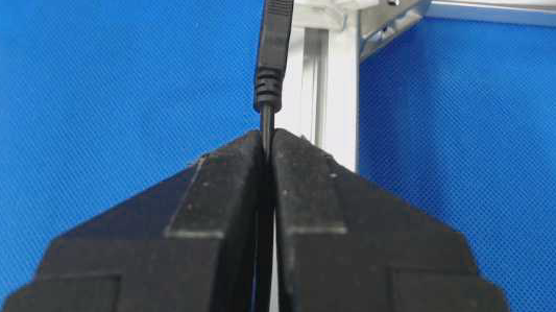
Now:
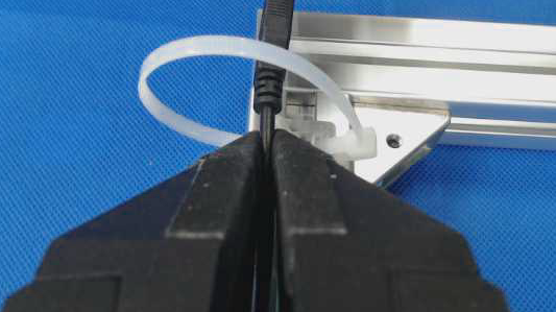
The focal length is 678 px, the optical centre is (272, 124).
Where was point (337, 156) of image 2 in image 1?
[348, 4]
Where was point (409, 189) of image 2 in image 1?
[404, 50]
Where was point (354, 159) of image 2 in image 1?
[361, 7]
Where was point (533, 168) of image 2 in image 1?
[505, 37]
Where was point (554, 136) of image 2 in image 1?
[522, 8]
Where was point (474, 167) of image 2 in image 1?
[457, 35]
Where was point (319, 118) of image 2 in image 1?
out of view
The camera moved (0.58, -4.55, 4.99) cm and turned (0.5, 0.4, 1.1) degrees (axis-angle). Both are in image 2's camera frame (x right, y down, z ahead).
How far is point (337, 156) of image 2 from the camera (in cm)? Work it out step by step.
Same point in image 1: (348, 4)
Lens distortion: small
Corrected for the turn = (348, 4) rotated by (-0.5, -0.4, -1.1) degrees = (341, 9)
Disparity in y = 9 - 156 = -147 px
Pixels from centre = 9 - 124 = -115 px
Depth = (focal length * move down - pixels from centre * move ahead) / disparity = (678 * (-4.55) - (-115) * 4.99) / (-147) = (-3084.9 - (-573.85)) / (-147) = -2511.05 / (-147) = 17.1 cm
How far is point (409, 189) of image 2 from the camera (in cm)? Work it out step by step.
Same point in image 1: (404, 50)
Lens distortion: small
Corrected for the turn = (404, 50) rotated by (-0.5, -0.4, -1.1) degrees = (398, 54)
Disparity in y = 54 - 189 = -135 px
Pixels from centre = 54 - 124 = -70 px
Depth = (focal length * move down - pixels from centre * move ahead) / disparity = (678 * (-4.55) - (-70) * 4.99) / (-135) = (-3084.9 - (-349.3)) / (-135) = -2735.6 / (-135) = 20.3 cm
